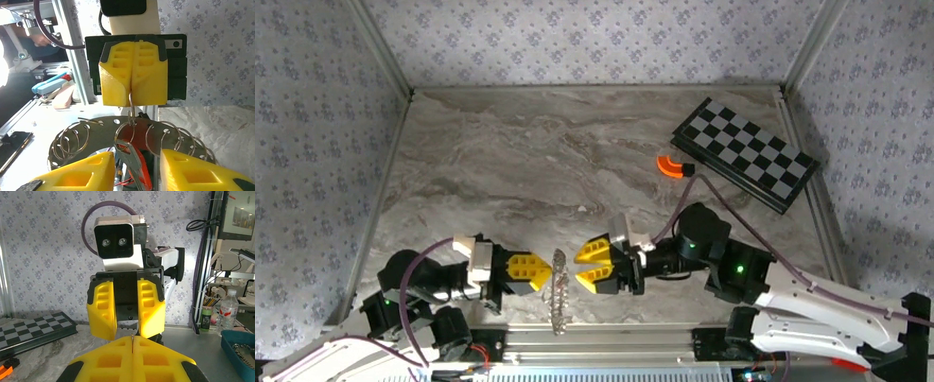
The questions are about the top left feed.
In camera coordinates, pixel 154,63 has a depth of 12.9 centimetres.
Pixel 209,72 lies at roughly 66.7 centimetres from the camera.
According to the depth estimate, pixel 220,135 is 54.3 centimetres from the camera.
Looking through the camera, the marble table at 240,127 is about 56.1 centimetres away.
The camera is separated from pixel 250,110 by 61.8 centimetres.
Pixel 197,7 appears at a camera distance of 56.7 centimetres.
